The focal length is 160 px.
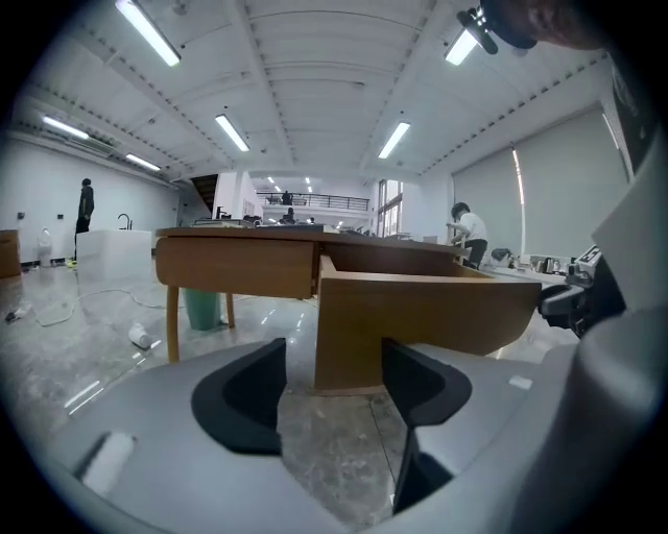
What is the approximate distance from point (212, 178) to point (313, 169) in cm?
358.1

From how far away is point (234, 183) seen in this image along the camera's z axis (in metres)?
4.434

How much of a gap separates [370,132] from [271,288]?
378.5cm

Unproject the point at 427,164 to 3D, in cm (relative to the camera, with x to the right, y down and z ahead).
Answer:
(255.7, -274.6, 348.0)

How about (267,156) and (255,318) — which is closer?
(255,318)

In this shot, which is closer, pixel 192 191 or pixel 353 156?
pixel 353 156

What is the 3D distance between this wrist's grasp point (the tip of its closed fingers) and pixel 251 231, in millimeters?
260

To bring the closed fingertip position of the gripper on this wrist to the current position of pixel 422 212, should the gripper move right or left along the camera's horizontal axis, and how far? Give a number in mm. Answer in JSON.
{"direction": "right", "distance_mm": 2658}

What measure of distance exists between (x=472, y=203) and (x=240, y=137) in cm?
506.1

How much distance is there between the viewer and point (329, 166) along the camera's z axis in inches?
159.54

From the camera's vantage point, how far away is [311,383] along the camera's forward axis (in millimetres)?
449

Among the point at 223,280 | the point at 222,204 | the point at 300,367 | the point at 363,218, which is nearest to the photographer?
the point at 223,280

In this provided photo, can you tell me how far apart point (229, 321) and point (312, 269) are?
2.306 ft

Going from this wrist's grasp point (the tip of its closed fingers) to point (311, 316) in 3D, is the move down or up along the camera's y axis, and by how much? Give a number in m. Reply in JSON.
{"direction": "down", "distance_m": 0.269}

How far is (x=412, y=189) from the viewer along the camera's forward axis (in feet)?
15.010

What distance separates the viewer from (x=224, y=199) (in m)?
4.291

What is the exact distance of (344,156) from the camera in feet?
12.164

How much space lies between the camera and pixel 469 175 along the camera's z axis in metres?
2.626

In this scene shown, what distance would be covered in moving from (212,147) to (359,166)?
3932 millimetres

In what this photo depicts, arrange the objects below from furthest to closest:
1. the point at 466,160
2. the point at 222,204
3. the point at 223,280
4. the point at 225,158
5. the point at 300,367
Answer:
the point at 222,204 → the point at 225,158 → the point at 466,160 → the point at 300,367 → the point at 223,280

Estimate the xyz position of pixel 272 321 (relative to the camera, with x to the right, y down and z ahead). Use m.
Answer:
(-0.346, 0.327, 0.846)

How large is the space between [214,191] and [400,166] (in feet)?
20.088

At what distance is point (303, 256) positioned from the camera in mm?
296

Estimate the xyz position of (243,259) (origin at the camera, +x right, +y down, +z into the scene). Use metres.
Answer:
(-0.177, -0.012, 0.287)

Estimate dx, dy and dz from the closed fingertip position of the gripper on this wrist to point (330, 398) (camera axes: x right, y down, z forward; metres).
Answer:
(-0.016, 0.350, 0.280)

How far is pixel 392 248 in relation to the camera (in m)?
0.310
